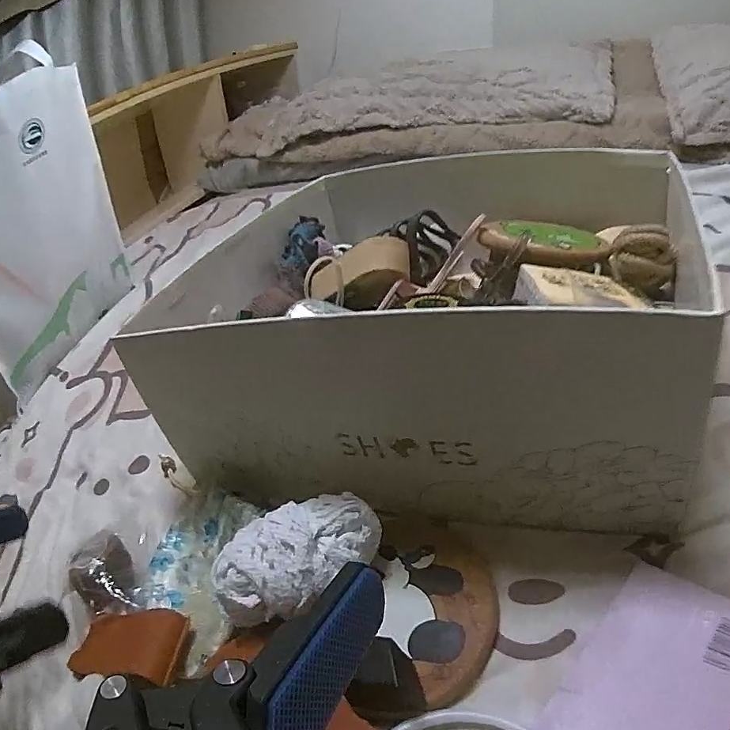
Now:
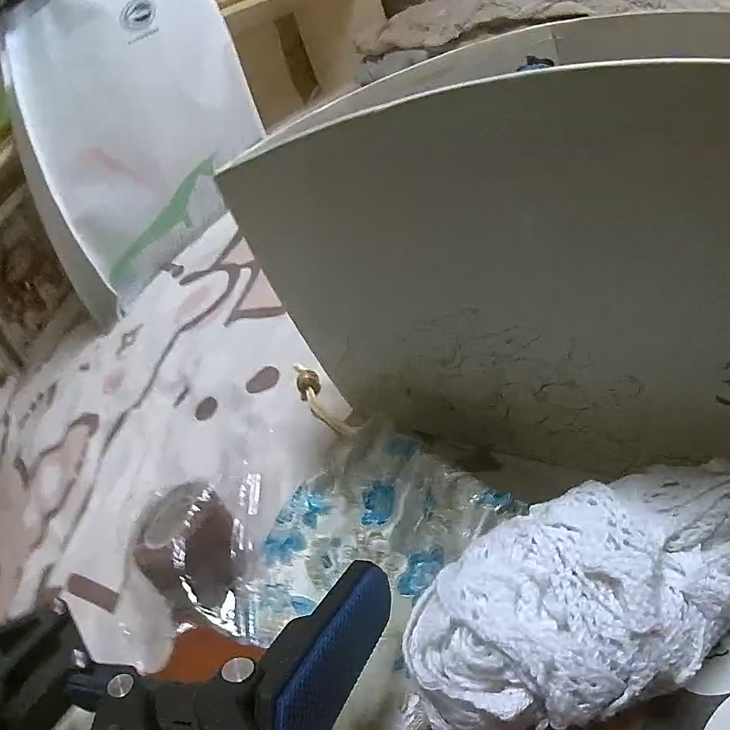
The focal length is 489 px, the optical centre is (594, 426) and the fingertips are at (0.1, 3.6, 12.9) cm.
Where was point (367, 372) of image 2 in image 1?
[201, 457]
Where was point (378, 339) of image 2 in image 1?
[203, 437]
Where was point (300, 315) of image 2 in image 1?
[163, 422]
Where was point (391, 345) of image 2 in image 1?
[209, 440]
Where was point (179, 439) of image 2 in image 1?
[85, 510]
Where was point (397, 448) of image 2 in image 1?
[218, 497]
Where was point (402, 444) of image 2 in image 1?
[220, 494]
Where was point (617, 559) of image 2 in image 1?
[293, 537]
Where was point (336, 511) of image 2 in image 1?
[191, 539]
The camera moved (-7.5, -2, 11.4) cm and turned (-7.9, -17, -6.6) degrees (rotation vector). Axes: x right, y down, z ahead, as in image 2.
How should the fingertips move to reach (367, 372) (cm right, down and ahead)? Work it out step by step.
Match in image 1: (201, 457)
Lens distortion: too large to triangulate
Depth by eye ≈ 15.9 cm
Right of the camera ≈ -8.0 cm
Down from the camera ≈ -1.9 cm
From the fingertips = (right, down, depth) − fingertips = (-8.0, -1.9, 15.9) − (0.1, 3.6, 12.9) = (-8.1, -5.5, 3.0) cm
Between the fingers? no
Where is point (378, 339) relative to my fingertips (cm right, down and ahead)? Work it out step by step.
Match in image 1: (203, 437)
Lens distortion: too large to triangulate
Depth by eye ≈ 13.9 cm
Right of the camera ≈ -6.7 cm
Down from the camera ≈ -2.7 cm
From the fingertips = (right, down, depth) − fingertips = (-6.7, -2.7, 13.9) − (0.1, 3.6, 12.9) = (-6.8, -6.3, 1.0) cm
Between the fingers? no
